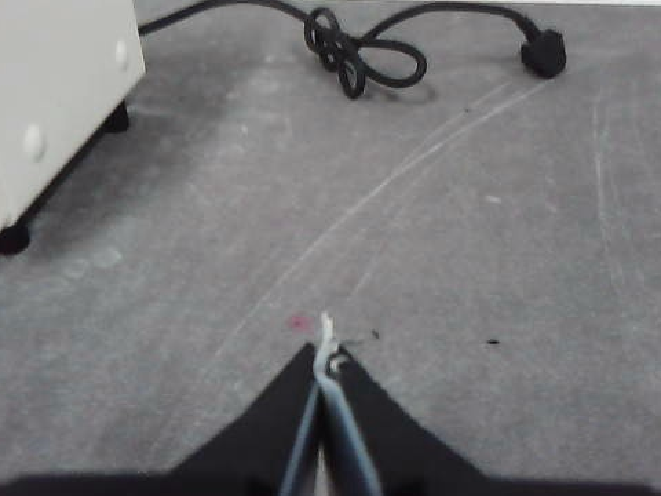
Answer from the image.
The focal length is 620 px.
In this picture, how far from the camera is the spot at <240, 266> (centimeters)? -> 32.6
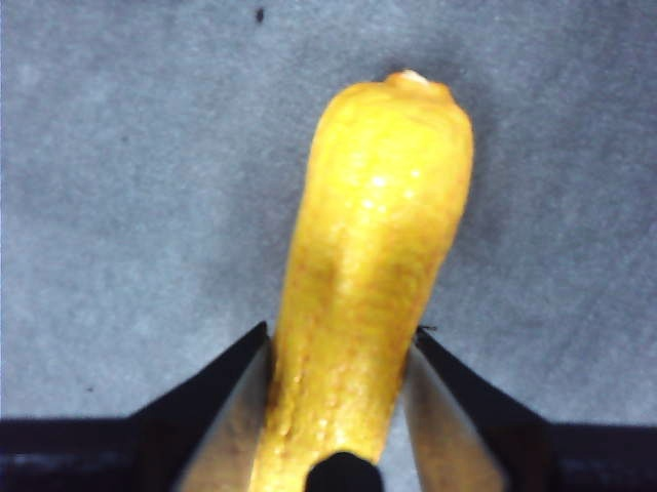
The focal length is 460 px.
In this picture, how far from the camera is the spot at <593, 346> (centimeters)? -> 14.1
